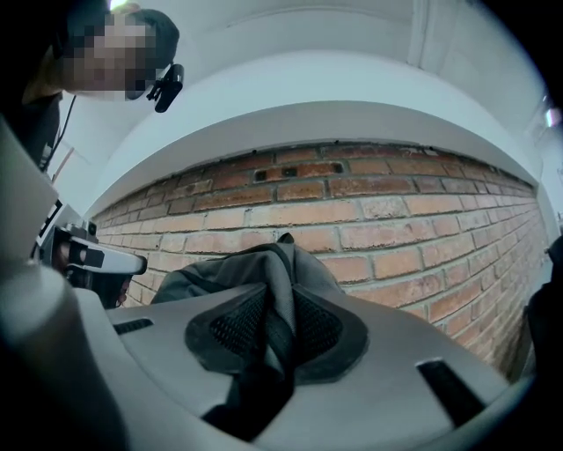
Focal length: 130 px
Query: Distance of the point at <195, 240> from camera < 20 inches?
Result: yes
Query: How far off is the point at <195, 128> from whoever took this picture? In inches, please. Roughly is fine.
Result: 11 inches
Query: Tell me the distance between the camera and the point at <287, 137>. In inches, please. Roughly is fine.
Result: 11 inches
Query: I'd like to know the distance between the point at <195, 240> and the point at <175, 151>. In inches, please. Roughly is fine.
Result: 9 inches
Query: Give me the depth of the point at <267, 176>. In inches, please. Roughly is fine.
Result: 13 inches
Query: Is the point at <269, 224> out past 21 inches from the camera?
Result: no
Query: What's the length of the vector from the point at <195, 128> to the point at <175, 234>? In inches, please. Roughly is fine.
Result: 12 inches
